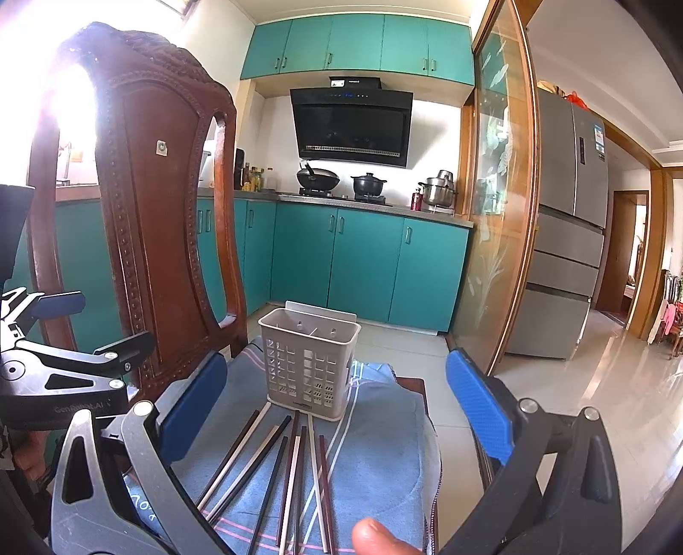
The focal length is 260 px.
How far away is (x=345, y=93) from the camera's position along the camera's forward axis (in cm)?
164.4

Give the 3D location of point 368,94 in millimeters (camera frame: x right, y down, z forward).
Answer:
(241, -1371, 1605)

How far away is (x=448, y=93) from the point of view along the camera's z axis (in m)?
1.621

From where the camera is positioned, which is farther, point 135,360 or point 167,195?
point 167,195

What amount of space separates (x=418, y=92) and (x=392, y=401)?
2285 millimetres

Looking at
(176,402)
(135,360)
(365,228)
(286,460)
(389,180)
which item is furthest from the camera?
(389,180)

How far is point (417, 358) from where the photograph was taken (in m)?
1.474

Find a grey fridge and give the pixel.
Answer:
(567, 234)

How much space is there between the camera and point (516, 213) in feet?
2.981

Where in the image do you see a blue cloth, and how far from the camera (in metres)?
[384,448], 0.311 metres

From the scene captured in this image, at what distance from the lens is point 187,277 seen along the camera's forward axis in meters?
0.387

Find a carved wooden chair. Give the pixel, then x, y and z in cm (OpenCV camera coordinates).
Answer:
[150,192], at (-26.1, -12.1, 28.9)

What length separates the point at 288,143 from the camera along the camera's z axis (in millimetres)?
2184

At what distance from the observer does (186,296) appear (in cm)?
38.5

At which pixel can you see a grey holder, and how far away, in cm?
(309,360), 37.1 cm

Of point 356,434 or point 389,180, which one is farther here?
point 389,180

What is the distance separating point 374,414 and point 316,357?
0.142 metres

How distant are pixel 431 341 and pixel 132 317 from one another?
1.759 m

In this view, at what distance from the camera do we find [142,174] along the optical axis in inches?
10.58

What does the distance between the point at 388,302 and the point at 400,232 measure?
1.597 ft

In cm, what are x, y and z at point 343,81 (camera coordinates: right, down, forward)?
(6.1, -157.3, 168.2)
